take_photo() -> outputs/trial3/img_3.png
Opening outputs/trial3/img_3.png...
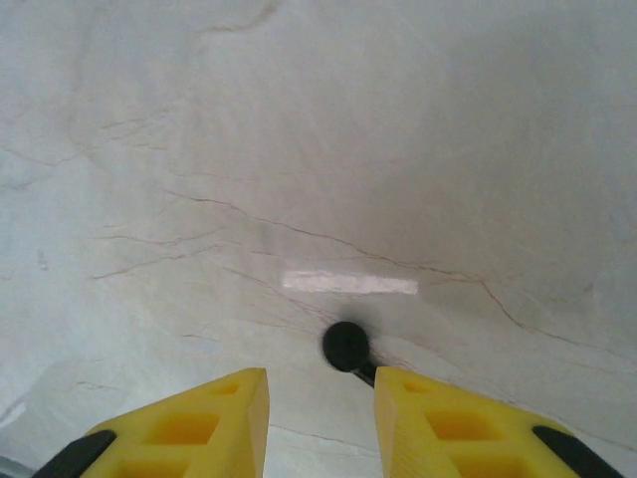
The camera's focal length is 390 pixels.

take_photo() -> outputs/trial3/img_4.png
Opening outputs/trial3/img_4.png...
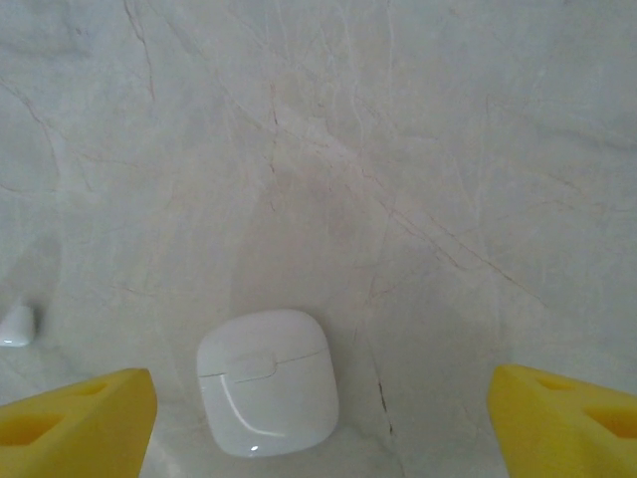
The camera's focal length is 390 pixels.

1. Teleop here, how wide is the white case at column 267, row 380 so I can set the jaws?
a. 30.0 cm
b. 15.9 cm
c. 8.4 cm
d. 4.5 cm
d
